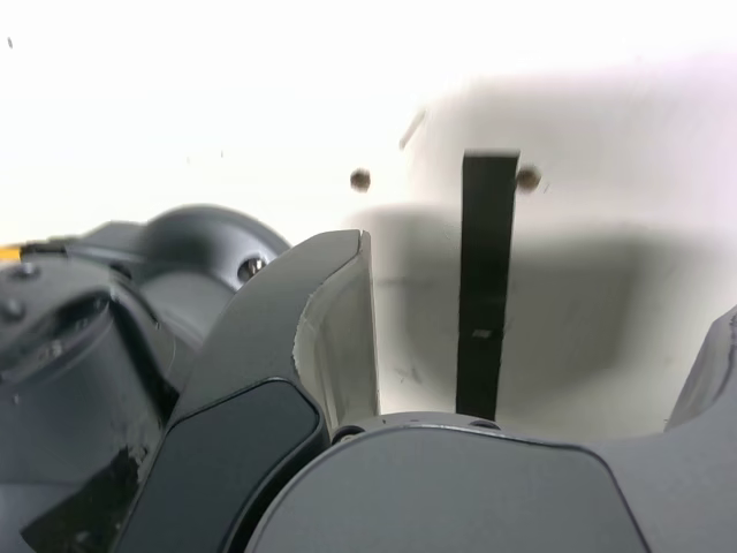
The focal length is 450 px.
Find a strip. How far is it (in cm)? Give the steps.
Pixel: (487, 277)
Edges: (459, 282), (507, 286)
Apparent span = √((507 − 459)² + (286 − 282)²) = 48 px
Physical span ≈ 2.0 cm
Depth = focal length × physical span ÷ apparent span = 450 × 2.0 ÷ 48 = 18.8 cm
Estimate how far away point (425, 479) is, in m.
0.05
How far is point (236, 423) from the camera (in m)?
0.07
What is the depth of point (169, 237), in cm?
19.7
